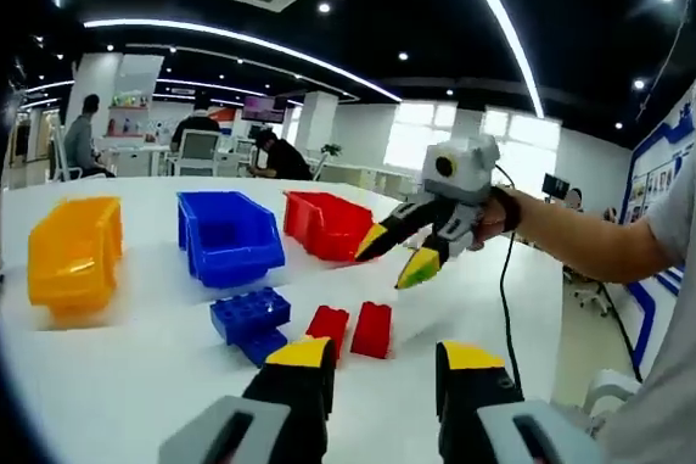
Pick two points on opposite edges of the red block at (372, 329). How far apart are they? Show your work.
Actual size ≈ 3.2 cm
Opposite edges: (356, 326), (390, 333)
Apparent size = √((390 − 356)² + (333 − 326)²) = 35 px
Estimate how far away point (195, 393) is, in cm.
11.7
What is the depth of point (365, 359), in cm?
20.8
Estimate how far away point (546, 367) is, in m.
0.21
